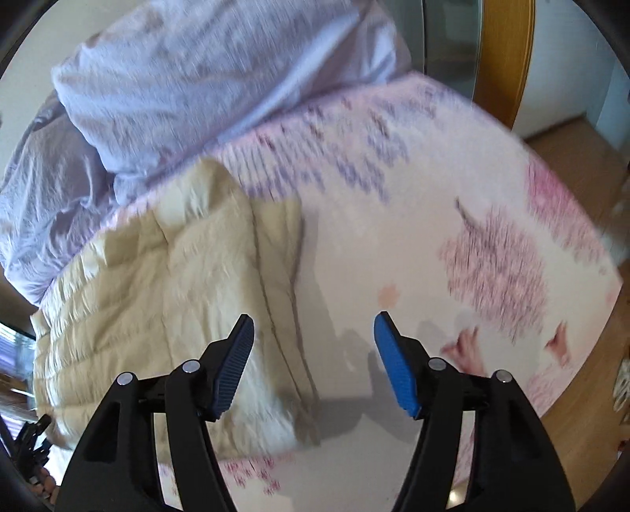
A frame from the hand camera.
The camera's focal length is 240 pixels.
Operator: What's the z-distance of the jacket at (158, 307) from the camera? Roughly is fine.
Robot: From where the picture was taken, the jacket at (158, 307) is about 194 millimetres away.
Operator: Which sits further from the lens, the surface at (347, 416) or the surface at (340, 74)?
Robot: Of the surface at (340, 74) and the surface at (347, 416), the camera is farther from the surface at (340, 74).
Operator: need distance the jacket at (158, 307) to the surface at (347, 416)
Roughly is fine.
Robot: As the crow flies, the jacket at (158, 307) to the surface at (347, 416) is 193 millimetres.
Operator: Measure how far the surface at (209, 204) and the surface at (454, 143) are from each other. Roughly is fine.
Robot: Going straight from the surface at (209, 204) to the surface at (454, 143) covers 300 millimetres.
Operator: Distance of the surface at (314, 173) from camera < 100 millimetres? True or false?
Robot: False
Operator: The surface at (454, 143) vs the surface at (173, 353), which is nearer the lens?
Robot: The nearer to the camera, of the surface at (454, 143) and the surface at (173, 353), is the surface at (173, 353).
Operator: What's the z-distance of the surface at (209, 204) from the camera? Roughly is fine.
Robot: The picture puts the surface at (209, 204) at a depth of 205 millimetres.
